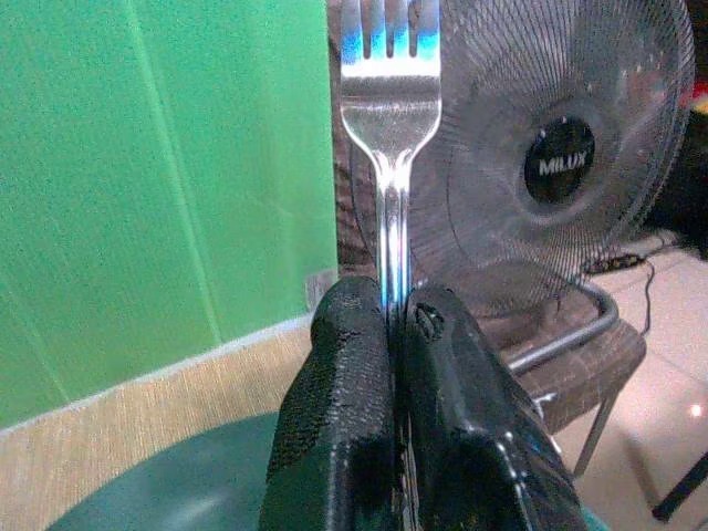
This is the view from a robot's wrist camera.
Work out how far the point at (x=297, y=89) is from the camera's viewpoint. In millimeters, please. 230 mm
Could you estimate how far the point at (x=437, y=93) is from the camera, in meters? 0.108 m
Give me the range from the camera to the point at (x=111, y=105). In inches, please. 7.7 in
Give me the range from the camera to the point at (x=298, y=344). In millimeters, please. 282 mm
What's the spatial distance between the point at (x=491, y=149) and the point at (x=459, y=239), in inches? 4.0 in
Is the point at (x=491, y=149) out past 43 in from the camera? No
